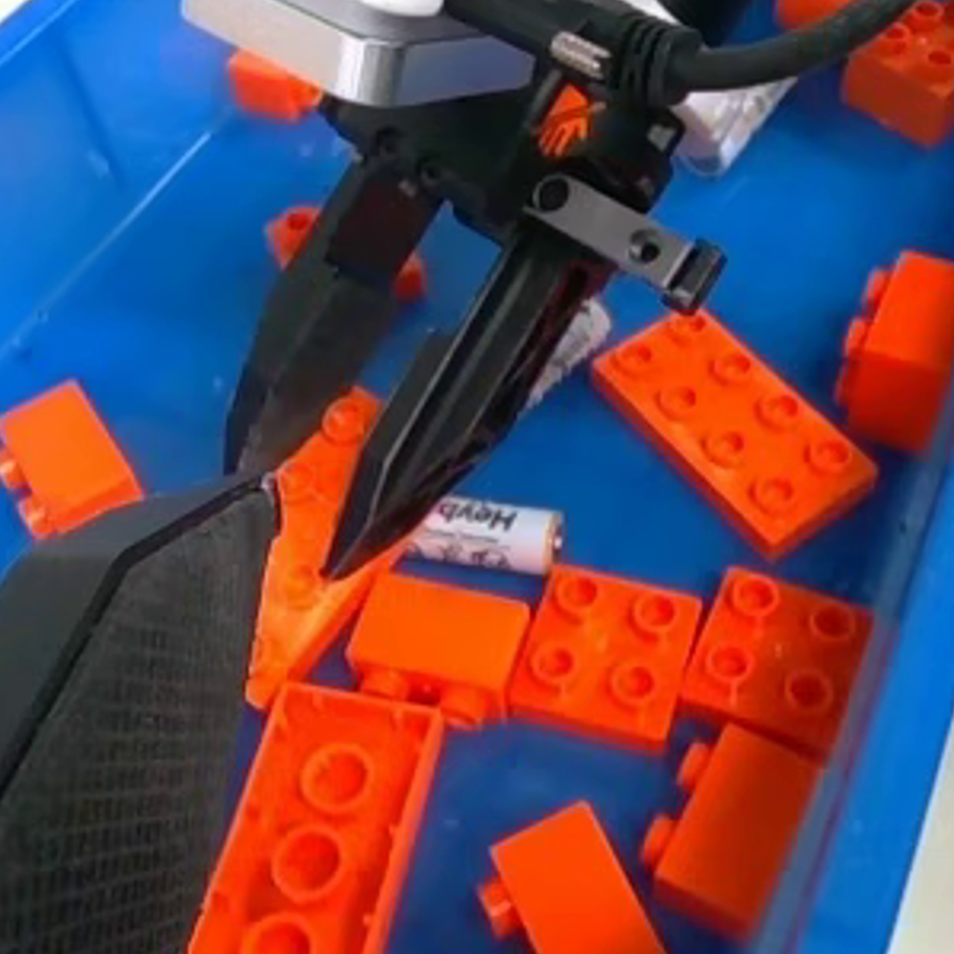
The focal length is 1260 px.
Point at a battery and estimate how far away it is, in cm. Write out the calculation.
Position in the image: (470, 531)
Edge pixels: (422, 524), (561, 546)
Size in the image = sqrt((561 - 422)^2 + (546 - 524)^2) = 141 px
Physical size: about 2.8 cm
Distance from the camera = focal length * physical size / size in the image = 1260 * 2.8 / 141 = 25.0 cm
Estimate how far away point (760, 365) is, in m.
0.270
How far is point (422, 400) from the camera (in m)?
0.227
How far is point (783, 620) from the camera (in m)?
0.231
